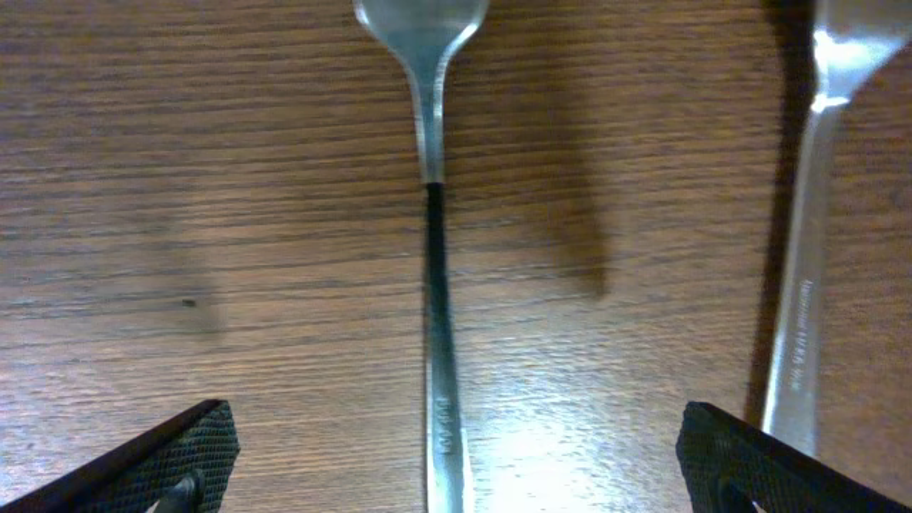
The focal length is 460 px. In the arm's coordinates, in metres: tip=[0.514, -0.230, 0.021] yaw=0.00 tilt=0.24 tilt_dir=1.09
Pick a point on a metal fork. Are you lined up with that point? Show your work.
Metal fork: at (862, 27)
Going straight down, the gripper lands at: (440, 370)
Offset right in the image ≈ 0.087 m
Offset up in the image ≈ 0.081 m
Image right, in the arm's axes = (cos(yaw), sin(yaw)) = (cos(0.00), sin(0.00)) = (1.000, 0.000)
Image up, in the arm's axes = (-sin(yaw), cos(yaw)) = (0.000, 1.000)
Move = offset right · image right + offset up · image up = 0.087 · (1.000, 0.000) + 0.081 · (0.000, 1.000) = (0.087, 0.081) m
New position = tip + move = (0.514, -0.230) + (0.087, 0.081) = (0.601, -0.149) m
Distance to move = √(0.087² + 0.081²) = 0.119 m
Lined up (within 0.02 m)? 0.119 ≥ 0.02, so no
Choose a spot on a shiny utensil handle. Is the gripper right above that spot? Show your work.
Shiny utensil handle: at (790, 412)
Going straight down, the gripper lands at: (440, 370)
Offset right in the image ≈ 0.100 m
Offset up in the image ≈ -0.018 m
Image right, in the arm's axes = (cos(yaw), sin(yaw)) = (cos(0.00), sin(0.00)) = (1.000, 0.000)
Image up, in the arm's axes = (-sin(yaw), cos(yaw)) = (0.000, 1.000)
Move = offset right · image right + offset up · image up = 0.100 · (1.000, 0.000) + (-0.018) · (0.000, 1.000) = (0.100, -0.018) m
New position = tip + move = (0.514, -0.230) + (0.100, -0.018) = (0.614, -0.248) m
Distance to move = √(0.100² + (-0.018)²) = 0.102 m
Lined up (within 0.02 m)? 0.102 ≥ 0.02, so no
